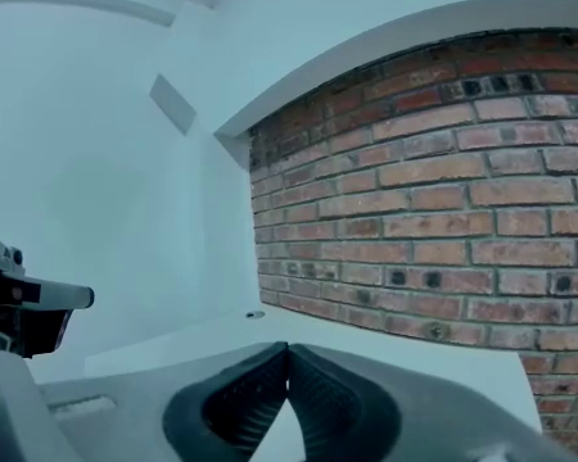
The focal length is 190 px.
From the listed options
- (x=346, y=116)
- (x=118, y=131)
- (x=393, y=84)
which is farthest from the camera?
(x=118, y=131)

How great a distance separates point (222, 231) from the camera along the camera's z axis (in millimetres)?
676

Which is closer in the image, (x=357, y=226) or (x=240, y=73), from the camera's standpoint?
(x=357, y=226)

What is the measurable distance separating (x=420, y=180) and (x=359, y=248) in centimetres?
21.6

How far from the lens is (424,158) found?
0.375 meters

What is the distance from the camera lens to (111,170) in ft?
1.719

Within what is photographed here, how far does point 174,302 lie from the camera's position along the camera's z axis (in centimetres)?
62.3

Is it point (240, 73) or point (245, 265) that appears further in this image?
point (245, 265)

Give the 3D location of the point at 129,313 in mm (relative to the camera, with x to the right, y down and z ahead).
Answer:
(-550, 276, 513)

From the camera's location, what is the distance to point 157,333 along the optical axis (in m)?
0.561

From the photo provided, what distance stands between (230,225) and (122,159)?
0.473 meters

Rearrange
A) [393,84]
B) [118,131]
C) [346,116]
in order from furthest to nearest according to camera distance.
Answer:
[118,131]
[346,116]
[393,84]

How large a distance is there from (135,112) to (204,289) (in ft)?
2.438

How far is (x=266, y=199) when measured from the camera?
2.311 feet

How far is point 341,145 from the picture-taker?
0.508m

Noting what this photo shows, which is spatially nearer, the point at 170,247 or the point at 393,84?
the point at 393,84

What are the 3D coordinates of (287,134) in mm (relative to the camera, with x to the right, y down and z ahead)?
(-5, -331, 634)

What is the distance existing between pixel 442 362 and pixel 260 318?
0.507 metres

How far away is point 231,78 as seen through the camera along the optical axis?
56.6cm

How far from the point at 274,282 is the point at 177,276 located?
364mm

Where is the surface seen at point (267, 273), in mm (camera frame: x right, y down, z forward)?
(-79, 160, 707)

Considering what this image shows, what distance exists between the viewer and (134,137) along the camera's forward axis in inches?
22.92

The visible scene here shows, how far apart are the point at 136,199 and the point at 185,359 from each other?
1.837ft
